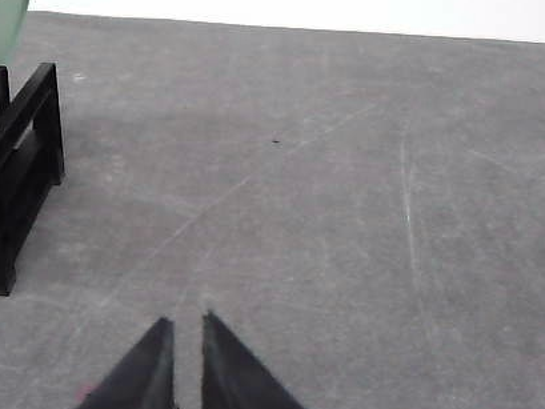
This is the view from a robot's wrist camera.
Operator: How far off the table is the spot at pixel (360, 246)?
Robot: 0.0 inches.
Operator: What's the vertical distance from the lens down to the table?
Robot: 8.2 inches.
